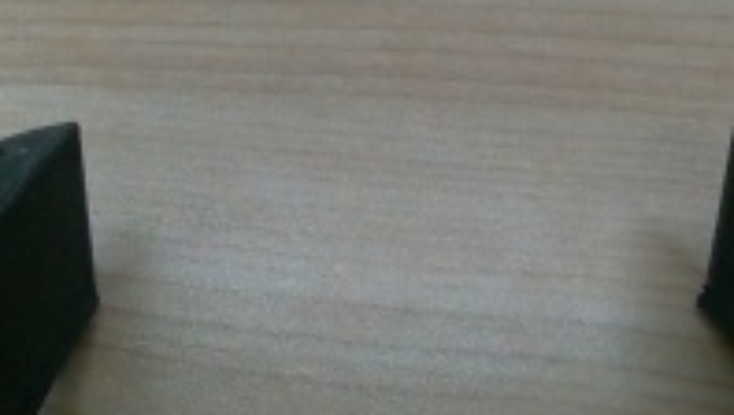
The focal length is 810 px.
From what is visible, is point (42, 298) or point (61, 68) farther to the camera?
point (61, 68)

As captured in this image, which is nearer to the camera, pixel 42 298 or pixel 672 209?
pixel 42 298

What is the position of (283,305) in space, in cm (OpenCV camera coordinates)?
(-1.1, 1.2, 10.4)

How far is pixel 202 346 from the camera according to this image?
0.102 metres

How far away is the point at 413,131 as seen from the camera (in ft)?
0.373

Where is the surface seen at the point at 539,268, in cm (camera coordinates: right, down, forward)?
(2.2, 0.8, 10.6)

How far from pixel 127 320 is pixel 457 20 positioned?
0.064 meters

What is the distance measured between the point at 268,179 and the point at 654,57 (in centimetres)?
6.0

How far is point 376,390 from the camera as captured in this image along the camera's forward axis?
0.100 m

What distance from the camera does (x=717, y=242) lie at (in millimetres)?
97

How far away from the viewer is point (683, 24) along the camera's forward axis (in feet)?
0.399

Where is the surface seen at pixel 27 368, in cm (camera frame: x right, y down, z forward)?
(-3.2, 1.5, 7.5)

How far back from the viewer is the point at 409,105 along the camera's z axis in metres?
0.115

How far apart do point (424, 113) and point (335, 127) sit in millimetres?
13

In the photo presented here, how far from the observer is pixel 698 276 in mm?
107

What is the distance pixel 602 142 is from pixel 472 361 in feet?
0.119

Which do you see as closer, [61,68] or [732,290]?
[732,290]

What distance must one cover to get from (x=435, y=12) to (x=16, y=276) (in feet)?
0.242

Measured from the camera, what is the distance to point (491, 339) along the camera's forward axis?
0.103 meters

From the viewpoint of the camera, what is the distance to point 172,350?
0.333ft
